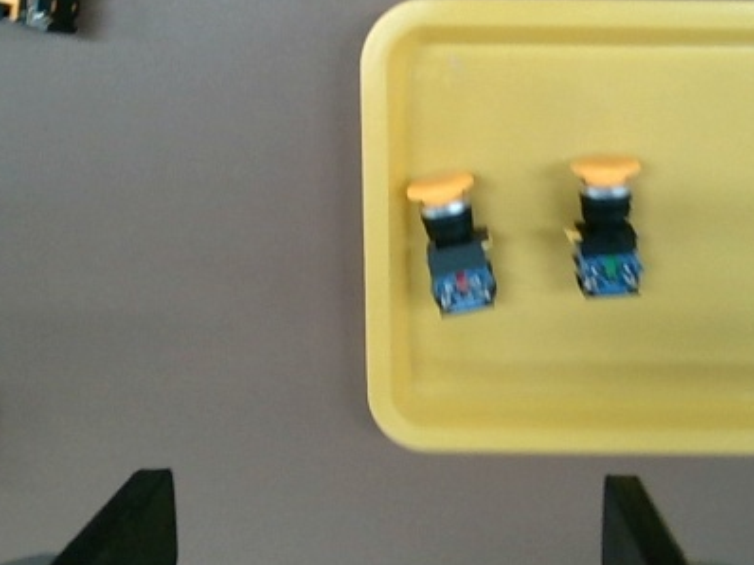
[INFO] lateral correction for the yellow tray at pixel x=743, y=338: Right.
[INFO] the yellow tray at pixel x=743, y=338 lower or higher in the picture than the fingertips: Higher.
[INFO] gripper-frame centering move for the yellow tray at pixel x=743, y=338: 0.200 m right and 0.044 m down.
